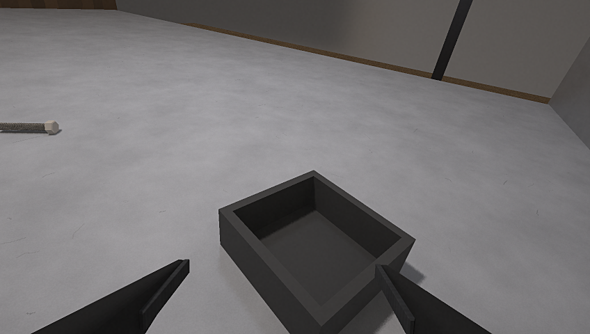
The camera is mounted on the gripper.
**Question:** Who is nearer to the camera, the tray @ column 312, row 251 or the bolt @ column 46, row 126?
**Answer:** The tray is the nearer one.

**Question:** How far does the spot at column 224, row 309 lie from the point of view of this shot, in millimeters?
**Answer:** Somewhere near 157 millimeters.

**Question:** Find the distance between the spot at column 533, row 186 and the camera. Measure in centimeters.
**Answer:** Estimated at 31.5 centimeters.

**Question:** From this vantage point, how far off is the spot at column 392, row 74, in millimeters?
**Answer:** Around 743 millimeters.

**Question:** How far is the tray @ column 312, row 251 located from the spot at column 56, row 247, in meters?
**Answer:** That's roughly 0.169 meters.

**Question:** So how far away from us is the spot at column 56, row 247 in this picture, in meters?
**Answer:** The camera is 0.179 meters from the spot at column 56, row 247.

